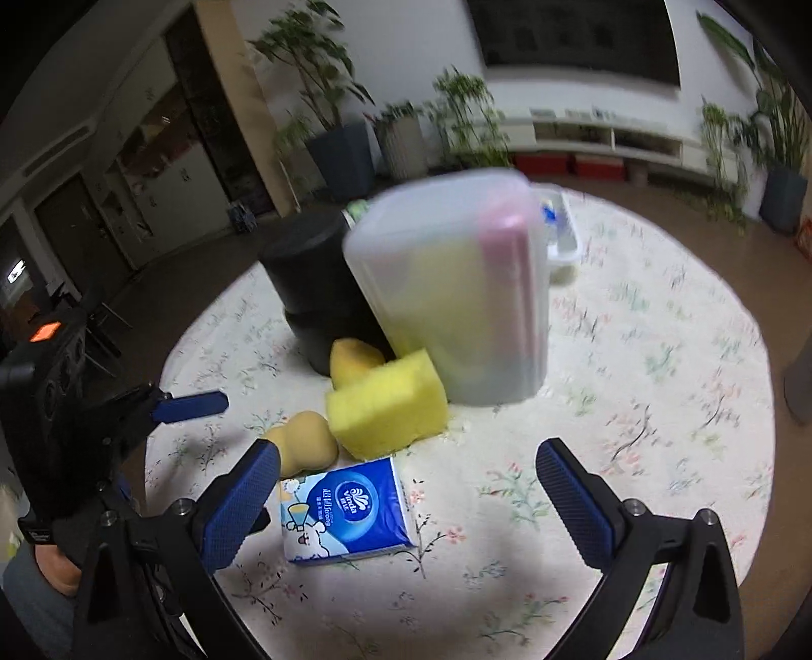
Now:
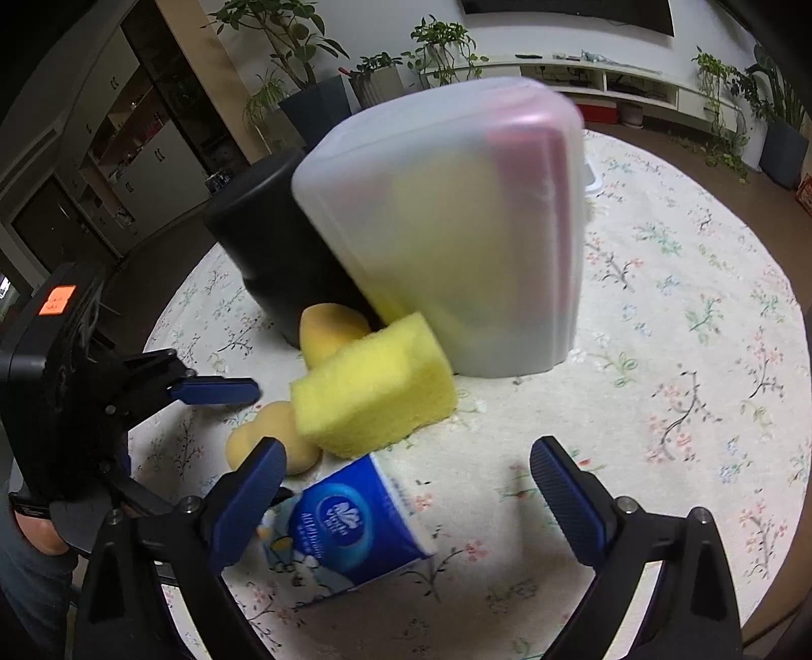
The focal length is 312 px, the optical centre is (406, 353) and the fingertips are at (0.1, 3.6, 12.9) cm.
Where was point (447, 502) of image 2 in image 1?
[436, 497]
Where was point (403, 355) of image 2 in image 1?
[412, 378]
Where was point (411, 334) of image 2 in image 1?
[418, 365]
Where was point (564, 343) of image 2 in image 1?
[533, 382]
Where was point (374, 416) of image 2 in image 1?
[387, 423]
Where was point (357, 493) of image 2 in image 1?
[370, 483]
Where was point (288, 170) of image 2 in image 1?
[337, 234]
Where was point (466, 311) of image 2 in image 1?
[458, 352]
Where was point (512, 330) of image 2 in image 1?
[491, 369]
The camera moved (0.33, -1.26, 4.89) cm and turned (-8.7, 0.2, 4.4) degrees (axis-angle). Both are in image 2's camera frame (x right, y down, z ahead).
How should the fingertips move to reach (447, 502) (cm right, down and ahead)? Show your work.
Match in image 1: (436, 497)
Lens distortion: small
Without the rotation = (436, 497) rotated by (8.7, -0.2, -4.4) degrees = (442, 440)
Disparity in y = 440 - 502 = -62 px
Pixels from centre = 440 - 353 = 87 px
Depth = (focal length * move down - pixels from centre * move ahead) / disparity = (312 * (-1.26) - 87 * 4.89) / (-62) = (-393.12 - 425.43) / (-62) = -818.55 / (-62) = 13.2 cm
Right of the camera ≈ 1.9 cm
Down from the camera ≈ 6.9 cm
Offset = (right, down, depth) - fingertips = (1.9, 6.9, 13.2) - (0.1, 3.6, 12.9) = (1.8, 3.3, 0.3) cm
Would closing now pinch that exact spot? no
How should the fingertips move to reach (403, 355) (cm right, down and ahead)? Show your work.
Match in image 1: (412, 378)
Lens distortion: small
Without the rotation = (412, 378) rotated by (8.7, -0.2, -4.4) degrees = (411, 330)
Disparity in y = 330 - 355 = -25 px
Pixels from centre = 330 - 353 = -23 px
Depth = (focal length * move down - pixels from centre * move ahead) / disparity = (312 * (-1.26) - (-23) * 4.89) / (-25) = (-393.12 - (-112.47)) / (-25) = -280.65 / (-25) = 11.2 cm
Right of the camera = (x - centre x) * depth / focal length = (403 - 406) * 11.2 / 312 = -0.1 cm
Down from the camera = (y - centre y) * depth / focal length = (355 - 353) * 11.2 / 312 = 0.1 cm
Offset = (right, down, depth) - fingertips = (-0.1, 0.1, 11.2) - (0.1, 3.6, 12.9) = (-0.2, -3.5, -1.7) cm
Would closing now pinch that exact spot? no
